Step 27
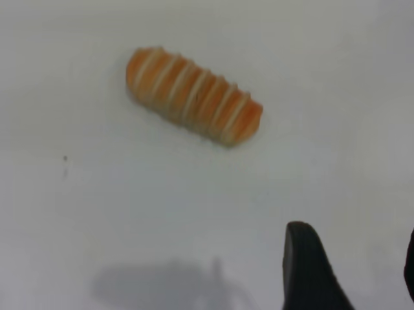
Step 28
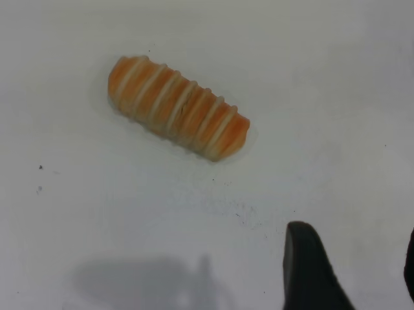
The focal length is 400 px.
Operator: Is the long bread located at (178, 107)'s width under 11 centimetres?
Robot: Yes
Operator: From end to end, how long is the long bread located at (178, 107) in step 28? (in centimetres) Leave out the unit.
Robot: 13
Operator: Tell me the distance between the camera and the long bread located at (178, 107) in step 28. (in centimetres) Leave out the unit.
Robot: 34
